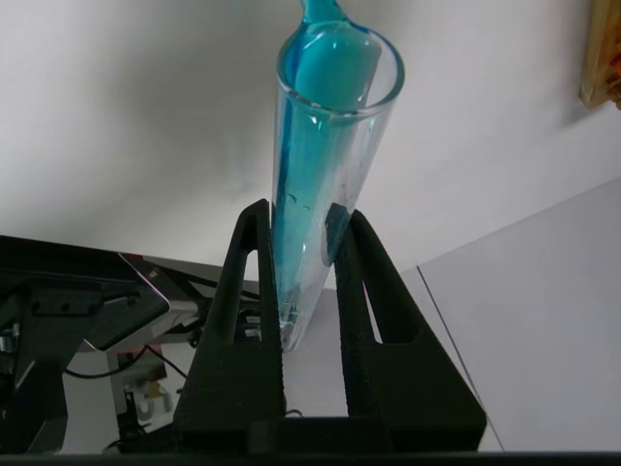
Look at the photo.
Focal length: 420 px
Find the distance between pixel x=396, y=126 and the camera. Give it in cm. about 30.8 cm
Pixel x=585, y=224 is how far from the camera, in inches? about 27.5 in
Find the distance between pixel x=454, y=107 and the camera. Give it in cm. about 31.3 cm
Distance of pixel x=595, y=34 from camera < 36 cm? yes
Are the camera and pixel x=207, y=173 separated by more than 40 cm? no
